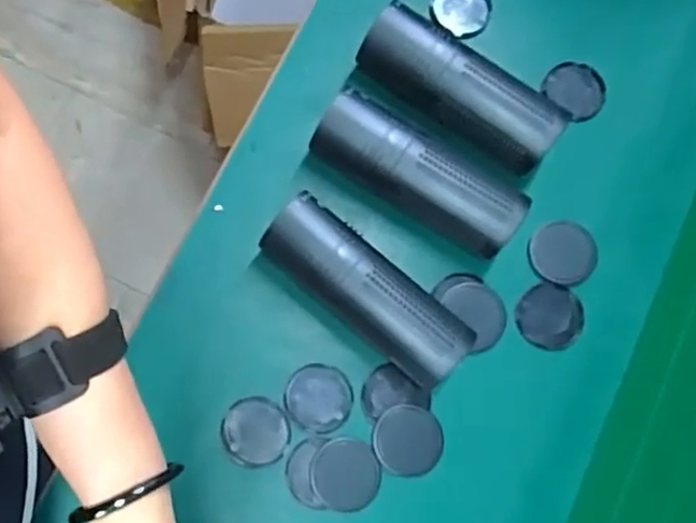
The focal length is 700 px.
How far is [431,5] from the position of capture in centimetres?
62.7

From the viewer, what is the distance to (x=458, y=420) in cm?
53.6

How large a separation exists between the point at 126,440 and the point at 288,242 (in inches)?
8.62

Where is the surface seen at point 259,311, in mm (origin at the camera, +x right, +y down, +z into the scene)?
(-69, 38, 534)

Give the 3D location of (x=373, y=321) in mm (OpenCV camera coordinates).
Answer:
(16, 43, 503)

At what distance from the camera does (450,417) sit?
0.537 m

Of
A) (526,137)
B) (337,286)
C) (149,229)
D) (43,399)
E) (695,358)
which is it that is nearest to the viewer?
(43,399)

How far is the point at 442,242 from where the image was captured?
1.865 feet

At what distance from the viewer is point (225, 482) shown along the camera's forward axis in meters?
0.499

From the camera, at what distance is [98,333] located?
1.040ft

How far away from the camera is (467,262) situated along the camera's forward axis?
0.568 metres

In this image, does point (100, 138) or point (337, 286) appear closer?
point (337, 286)

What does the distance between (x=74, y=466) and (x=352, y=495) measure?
0.822 feet

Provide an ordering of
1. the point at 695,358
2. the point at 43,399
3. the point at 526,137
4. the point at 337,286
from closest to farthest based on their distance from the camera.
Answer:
the point at 43,399 < the point at 337,286 < the point at 526,137 < the point at 695,358

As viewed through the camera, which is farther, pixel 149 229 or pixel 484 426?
pixel 149 229

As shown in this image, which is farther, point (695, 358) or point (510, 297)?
point (695, 358)

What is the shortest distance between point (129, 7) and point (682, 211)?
1.130 metres

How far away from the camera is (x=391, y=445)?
1.718 feet

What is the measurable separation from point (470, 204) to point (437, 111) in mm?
87

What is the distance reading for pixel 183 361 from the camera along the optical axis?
50.6 centimetres

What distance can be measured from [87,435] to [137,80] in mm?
1160

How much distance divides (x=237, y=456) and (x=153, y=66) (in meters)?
1.047

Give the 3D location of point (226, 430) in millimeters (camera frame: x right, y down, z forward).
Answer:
(-90, 125, 505)
